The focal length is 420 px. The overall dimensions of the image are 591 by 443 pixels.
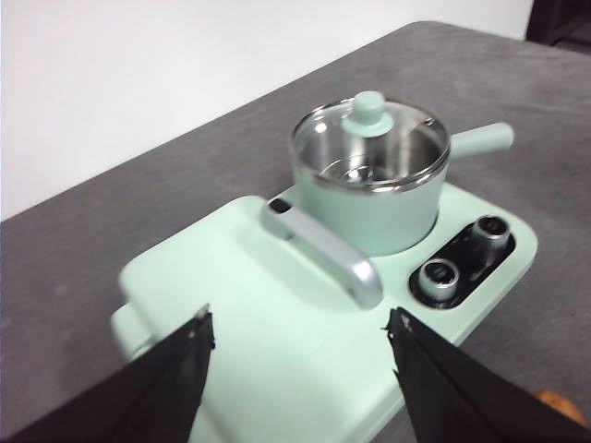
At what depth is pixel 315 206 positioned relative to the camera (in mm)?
412

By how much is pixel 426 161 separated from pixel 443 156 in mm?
58

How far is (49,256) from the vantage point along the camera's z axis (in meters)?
0.551

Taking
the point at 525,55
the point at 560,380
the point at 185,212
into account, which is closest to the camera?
the point at 560,380

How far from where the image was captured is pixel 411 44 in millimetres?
937

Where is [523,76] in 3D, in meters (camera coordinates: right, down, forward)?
(0.409, -0.271, 0.781)

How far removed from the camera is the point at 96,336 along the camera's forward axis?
1.485 feet

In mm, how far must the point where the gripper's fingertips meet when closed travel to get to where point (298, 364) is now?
203

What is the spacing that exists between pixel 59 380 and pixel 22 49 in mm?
410

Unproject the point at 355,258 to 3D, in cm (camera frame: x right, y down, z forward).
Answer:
(4.2, 2.9, 33.2)

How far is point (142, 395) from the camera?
0.260 feet

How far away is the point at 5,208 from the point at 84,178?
115mm

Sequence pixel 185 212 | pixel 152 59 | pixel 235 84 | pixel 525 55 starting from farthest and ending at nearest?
pixel 525 55
pixel 235 84
pixel 152 59
pixel 185 212

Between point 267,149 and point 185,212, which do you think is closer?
point 185,212

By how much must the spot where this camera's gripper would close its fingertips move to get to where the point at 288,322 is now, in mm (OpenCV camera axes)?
(-12, 52, 215)

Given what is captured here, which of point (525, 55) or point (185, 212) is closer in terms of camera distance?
point (185, 212)

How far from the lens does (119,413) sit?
0.074m

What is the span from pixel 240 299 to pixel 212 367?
6.3cm

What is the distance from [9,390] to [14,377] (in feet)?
0.049

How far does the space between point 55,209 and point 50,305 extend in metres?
0.189

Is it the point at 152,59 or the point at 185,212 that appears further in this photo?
the point at 152,59

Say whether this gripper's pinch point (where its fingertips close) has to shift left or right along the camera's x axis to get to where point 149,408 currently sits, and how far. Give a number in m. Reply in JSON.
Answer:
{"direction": "left", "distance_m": 0.031}

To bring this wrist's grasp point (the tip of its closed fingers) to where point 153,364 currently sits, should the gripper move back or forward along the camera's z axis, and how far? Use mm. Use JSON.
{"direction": "back", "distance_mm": 34}

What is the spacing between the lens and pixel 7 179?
0.593 meters

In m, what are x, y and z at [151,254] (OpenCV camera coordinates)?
(-0.147, 0.032, 0.411)

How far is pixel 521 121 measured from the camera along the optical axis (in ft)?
2.219

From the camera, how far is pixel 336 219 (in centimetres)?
40.3
